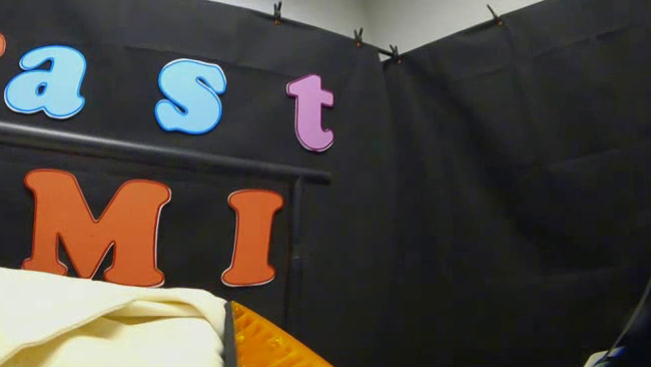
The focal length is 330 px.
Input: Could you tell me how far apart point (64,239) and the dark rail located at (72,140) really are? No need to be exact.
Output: 613 mm
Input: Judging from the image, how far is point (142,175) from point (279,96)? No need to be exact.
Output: 504 mm
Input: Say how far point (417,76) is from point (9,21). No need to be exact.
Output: 1514 mm
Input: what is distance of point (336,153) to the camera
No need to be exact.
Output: 1069 mm
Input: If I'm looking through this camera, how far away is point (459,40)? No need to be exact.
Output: 1119 mm
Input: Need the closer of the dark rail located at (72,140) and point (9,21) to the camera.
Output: the dark rail located at (72,140)
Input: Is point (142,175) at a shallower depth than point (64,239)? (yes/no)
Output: no
